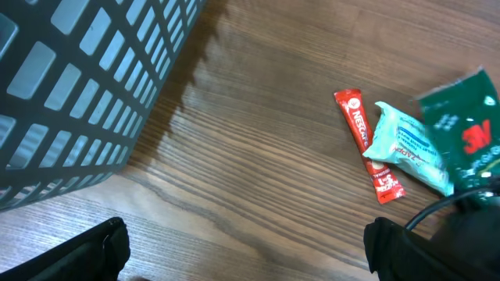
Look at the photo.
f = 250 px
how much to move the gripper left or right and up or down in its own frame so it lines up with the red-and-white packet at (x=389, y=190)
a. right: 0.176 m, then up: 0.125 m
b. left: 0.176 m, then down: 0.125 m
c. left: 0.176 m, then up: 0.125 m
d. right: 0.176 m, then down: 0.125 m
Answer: d
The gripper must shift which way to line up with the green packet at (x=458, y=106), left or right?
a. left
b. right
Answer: b
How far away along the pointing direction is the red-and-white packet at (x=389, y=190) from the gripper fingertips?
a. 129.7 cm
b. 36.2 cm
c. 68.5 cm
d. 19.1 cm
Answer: d
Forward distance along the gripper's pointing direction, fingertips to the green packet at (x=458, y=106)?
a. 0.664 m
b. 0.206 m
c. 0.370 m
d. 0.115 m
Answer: b
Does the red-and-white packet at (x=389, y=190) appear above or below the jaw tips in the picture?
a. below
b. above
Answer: b
